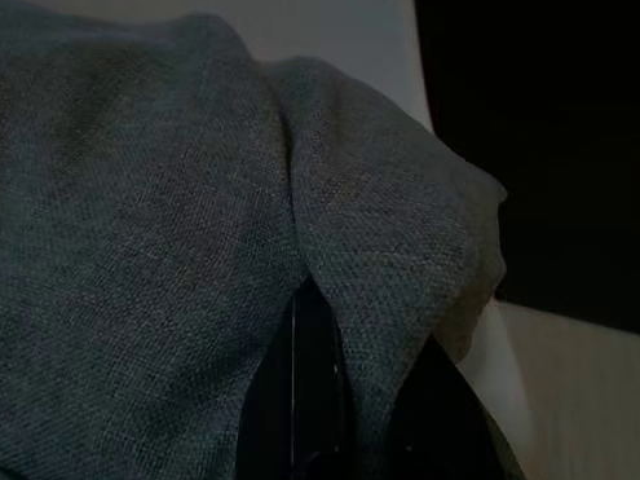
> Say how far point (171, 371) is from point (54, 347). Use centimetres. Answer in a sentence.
Measured in 3D, the distance from point (171, 371) to point (54, 347) is 2.2 centimetres.
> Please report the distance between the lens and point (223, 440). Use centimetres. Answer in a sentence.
The distance from the camera to point (223, 440) comes out to 9.1 centimetres.
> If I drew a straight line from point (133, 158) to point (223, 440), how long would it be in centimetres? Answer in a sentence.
Point (223, 440) lies at a distance from point (133, 158) of about 6.0 centimetres.
